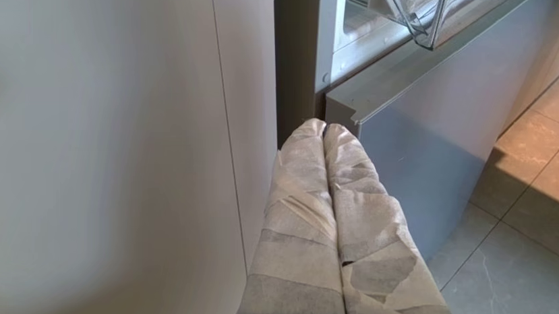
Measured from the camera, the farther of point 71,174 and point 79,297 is point 79,297.
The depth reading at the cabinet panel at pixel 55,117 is 29 cm.
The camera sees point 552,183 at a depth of 139 cm.
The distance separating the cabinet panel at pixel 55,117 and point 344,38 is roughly 31 cm.
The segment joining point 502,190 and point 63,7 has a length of 141 cm.
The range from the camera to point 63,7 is 26 cm.
